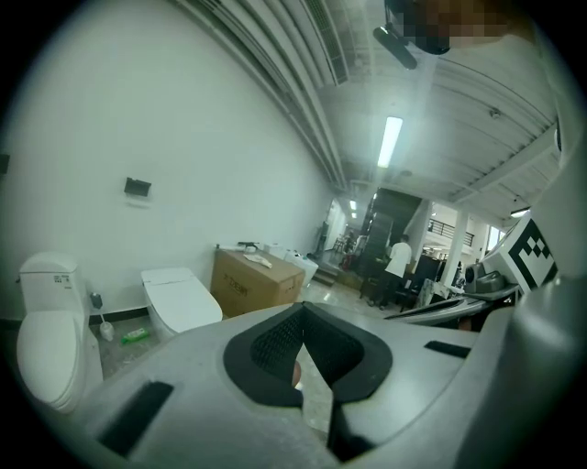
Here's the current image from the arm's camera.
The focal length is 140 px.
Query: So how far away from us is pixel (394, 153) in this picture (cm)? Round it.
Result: ~195 centimetres
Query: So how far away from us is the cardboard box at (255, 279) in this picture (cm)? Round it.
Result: ~109 centimetres
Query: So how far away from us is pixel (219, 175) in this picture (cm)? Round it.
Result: ~113 centimetres
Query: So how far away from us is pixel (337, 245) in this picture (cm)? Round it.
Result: ~459 centimetres
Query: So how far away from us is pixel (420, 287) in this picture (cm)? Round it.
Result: ~274 centimetres
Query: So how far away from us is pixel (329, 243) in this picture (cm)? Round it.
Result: ~454 centimetres
